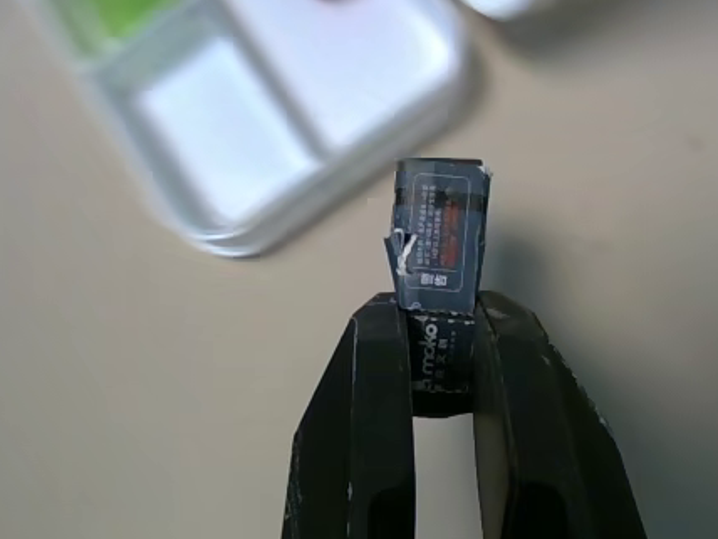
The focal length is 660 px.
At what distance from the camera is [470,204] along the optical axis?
0.108 metres

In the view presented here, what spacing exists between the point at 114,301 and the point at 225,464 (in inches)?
1.98

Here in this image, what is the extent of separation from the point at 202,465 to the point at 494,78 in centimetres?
11.9

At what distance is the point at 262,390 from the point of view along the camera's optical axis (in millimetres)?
160

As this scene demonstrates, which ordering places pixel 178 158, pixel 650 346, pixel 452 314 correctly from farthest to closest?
pixel 178 158 → pixel 650 346 → pixel 452 314

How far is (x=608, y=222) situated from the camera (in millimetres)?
153

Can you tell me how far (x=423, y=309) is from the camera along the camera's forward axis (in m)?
0.110

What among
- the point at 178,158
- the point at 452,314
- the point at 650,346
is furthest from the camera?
the point at 178,158

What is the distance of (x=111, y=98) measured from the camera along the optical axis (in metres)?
0.179

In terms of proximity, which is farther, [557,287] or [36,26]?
[36,26]

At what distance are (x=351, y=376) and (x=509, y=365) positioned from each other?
23mm

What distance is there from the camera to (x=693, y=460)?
0.462ft

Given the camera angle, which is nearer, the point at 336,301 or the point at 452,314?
the point at 452,314

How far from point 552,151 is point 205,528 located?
0.400ft

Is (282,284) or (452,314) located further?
(282,284)

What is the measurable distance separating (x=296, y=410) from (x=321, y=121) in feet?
0.236

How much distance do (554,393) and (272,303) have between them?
0.090 meters

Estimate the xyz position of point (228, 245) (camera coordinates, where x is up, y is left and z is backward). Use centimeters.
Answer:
(0.6, 3.2, -16.6)

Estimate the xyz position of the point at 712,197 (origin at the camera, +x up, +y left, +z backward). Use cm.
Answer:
(1.7, -8.2, -15.0)

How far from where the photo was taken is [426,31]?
168 millimetres

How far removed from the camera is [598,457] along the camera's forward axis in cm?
8.0

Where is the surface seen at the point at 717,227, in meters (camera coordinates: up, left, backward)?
(0.010, -0.083, -0.149)

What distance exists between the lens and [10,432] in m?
0.168
